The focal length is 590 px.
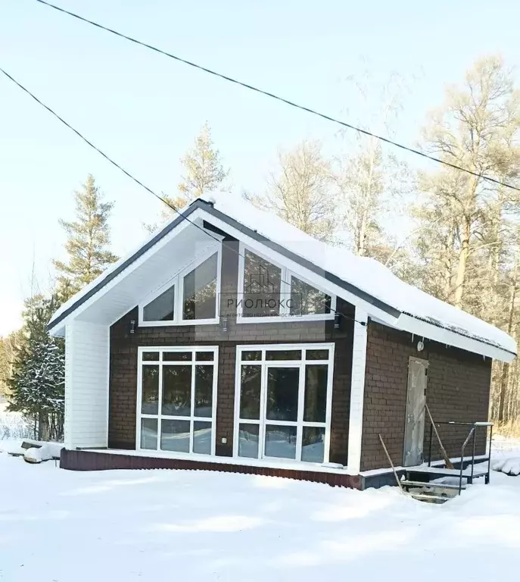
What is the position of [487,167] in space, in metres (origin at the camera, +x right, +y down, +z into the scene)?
(7.65, -4.17, 19.70)

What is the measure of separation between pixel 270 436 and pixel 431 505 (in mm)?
2699

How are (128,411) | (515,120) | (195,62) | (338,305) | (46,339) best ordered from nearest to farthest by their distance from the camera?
(195,62)
(338,305)
(128,411)
(46,339)
(515,120)

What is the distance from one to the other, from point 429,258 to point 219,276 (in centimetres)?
1394

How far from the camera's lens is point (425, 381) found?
10.6 meters

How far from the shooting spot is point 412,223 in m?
21.5

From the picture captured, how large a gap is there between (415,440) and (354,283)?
3.81 meters

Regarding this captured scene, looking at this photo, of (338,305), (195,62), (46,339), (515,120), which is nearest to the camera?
(195,62)

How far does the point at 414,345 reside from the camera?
1004 centimetres

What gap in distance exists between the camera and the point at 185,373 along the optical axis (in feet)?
34.0

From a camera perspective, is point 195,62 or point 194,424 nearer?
point 195,62

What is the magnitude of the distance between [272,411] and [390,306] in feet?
9.12

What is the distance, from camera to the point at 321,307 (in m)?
9.19

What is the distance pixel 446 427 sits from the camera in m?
11.5

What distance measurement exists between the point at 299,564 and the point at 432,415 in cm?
631

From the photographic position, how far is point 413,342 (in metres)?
10.0

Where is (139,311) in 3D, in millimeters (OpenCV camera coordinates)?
(-2269, 392, 11031)

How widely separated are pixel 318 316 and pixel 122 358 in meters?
4.12

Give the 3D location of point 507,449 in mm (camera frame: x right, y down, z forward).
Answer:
(6973, 4446, 16484)

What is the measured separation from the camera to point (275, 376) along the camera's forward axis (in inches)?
370

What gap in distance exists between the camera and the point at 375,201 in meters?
19.5

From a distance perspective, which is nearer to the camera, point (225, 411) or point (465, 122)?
point (225, 411)

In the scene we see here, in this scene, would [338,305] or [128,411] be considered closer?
[338,305]
